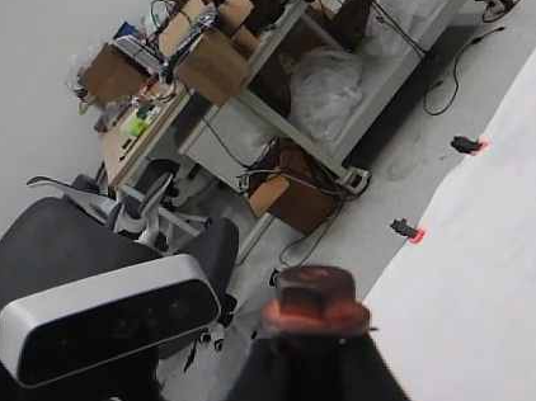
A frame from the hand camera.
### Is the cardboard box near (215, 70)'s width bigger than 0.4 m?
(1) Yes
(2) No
2

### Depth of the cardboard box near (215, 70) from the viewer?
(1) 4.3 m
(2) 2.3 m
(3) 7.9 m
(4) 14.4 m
2

